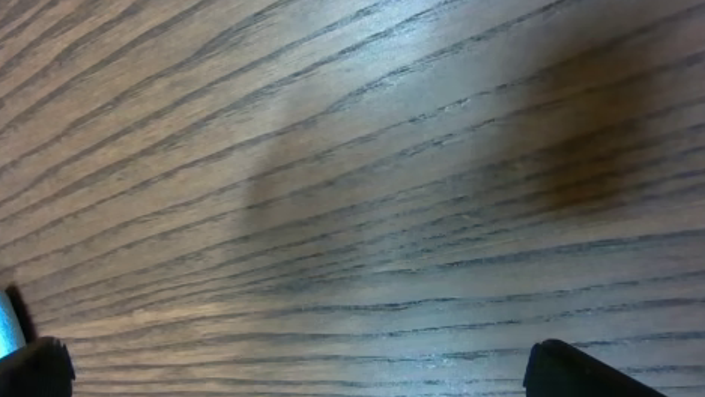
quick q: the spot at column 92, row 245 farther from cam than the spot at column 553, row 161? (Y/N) Y
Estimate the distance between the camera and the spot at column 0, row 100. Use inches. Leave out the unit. 6.2
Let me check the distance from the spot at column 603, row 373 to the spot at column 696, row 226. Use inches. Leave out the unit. 2.3
